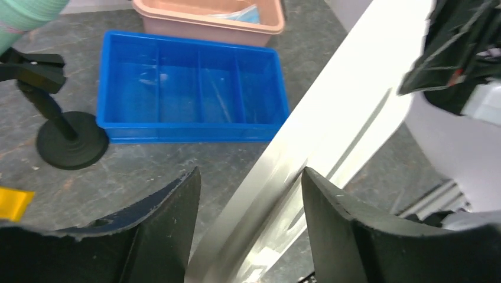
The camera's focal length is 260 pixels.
Input: Based on the image, is the blue divided tray at pixel column 190, row 91 more than 40 cm across?
1) No 2) Yes
Output: 1
Input: Judging by the photo, is the blue divided tray at pixel column 190, row 91 more to the left or more to the right than the black clamp stand at pixel column 72, row 140?
1) left 2) right
Output: 2
Input: depth relative to the camera, the mint-green tube vs the blue divided tray at pixel column 190, row 91: farther or closer?
1) closer 2) farther
Output: 1
Input: vertically in the picture, does the blue divided tray at pixel column 190, row 91 go down or up to reach the black clamp stand at pixel column 72, row 140?
1) down 2) up
Output: 1
Input: With the mint-green tube as the goal, is the required motion of the blue divided tray at pixel column 190, row 91 to the left or to the right in the image?
1) right 2) left
Output: 2
Input: which direction in depth does the black clamp stand at pixel column 72, row 140 travel to get to the mint-green tube: farther from the camera or closer to it?
1) closer 2) farther
Output: 1
Input: Vertically in the frame, which direction is the black clamp stand at pixel column 72, row 140 from the mint-green tube: down or up?
1) up 2) down
Output: 2
